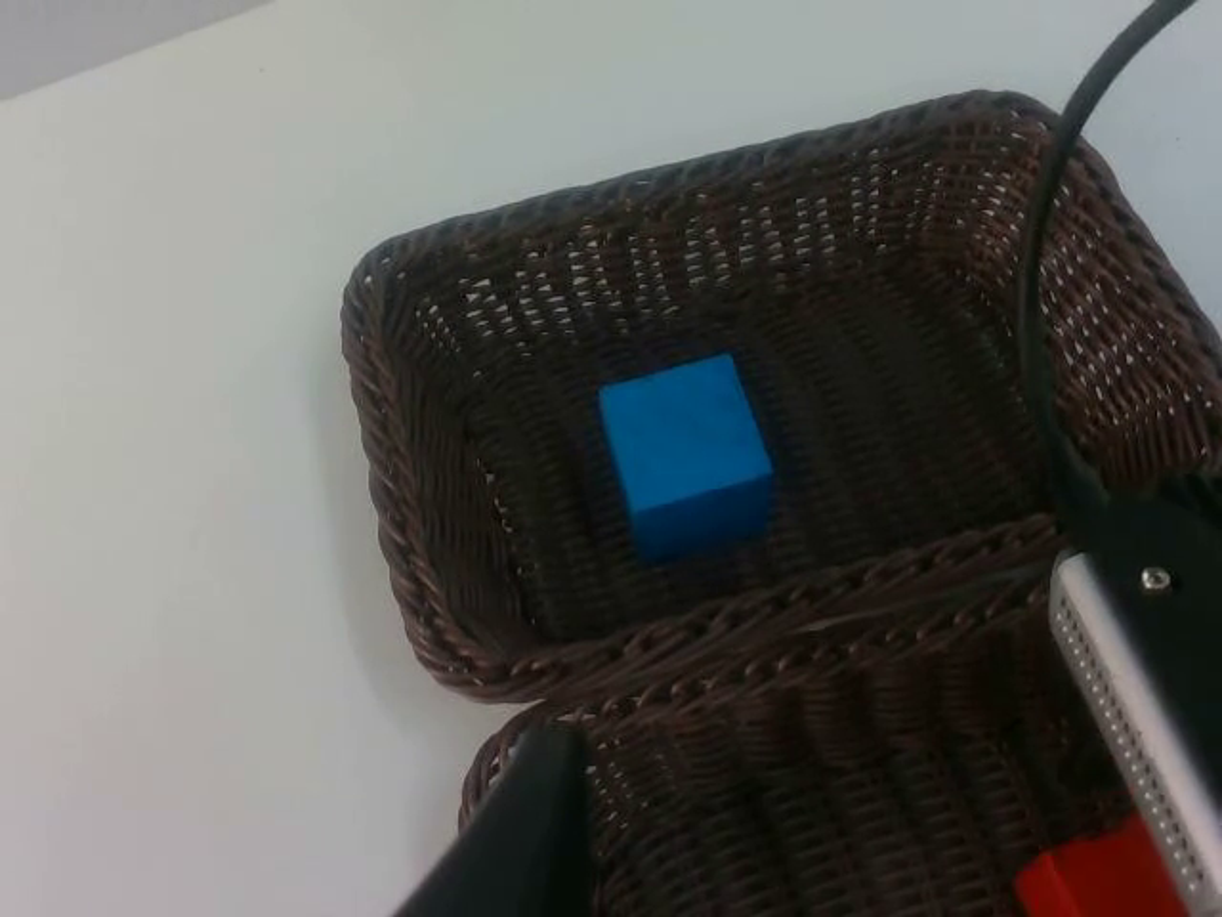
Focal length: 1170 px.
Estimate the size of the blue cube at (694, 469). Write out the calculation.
True span ~ 7.0 cm
Edges: (668, 370), (715, 549)
Apparent span = sqrt((715 - 668)**2 + (549 - 370)**2) = 185 px
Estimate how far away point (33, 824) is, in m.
0.410
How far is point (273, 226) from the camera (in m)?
0.535
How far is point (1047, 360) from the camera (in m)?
0.461
